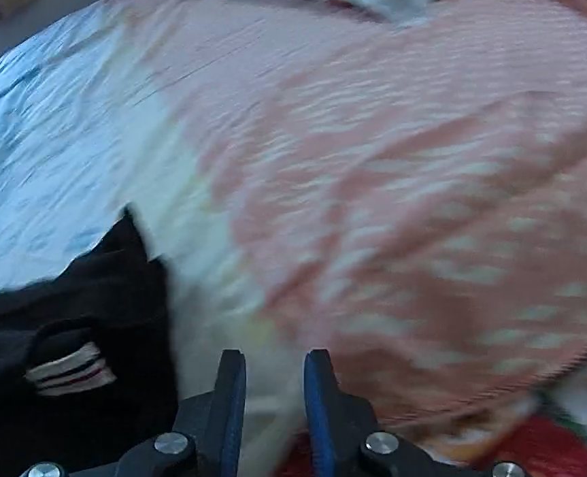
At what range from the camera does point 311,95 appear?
296mm

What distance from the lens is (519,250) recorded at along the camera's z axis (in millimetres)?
159

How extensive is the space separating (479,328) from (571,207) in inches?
3.08

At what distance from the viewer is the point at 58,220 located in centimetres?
27.1

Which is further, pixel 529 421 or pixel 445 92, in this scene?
pixel 445 92

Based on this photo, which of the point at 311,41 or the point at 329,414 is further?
the point at 311,41

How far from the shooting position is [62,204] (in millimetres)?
286

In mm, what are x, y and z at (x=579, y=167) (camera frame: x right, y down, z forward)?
(148, -38, 176)

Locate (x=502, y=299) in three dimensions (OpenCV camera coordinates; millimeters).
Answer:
(86, 24, 155)

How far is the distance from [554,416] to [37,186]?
42.8 cm

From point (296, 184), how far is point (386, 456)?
15.8cm

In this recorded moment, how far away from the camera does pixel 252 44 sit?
1.416 ft

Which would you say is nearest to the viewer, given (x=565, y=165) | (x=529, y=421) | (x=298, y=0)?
(x=529, y=421)

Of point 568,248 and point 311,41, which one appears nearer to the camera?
point 568,248

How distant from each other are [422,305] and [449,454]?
0.207ft

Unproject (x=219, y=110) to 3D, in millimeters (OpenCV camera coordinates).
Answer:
(-58, -102, 319)

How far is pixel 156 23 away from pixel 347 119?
0.572m

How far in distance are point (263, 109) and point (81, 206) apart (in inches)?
5.92

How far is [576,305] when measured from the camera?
0.512 ft

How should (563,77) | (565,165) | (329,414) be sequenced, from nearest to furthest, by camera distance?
(329,414) → (565,165) → (563,77)

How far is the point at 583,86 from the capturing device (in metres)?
0.225

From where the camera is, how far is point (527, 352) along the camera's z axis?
152 millimetres

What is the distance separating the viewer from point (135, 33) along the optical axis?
64.1cm
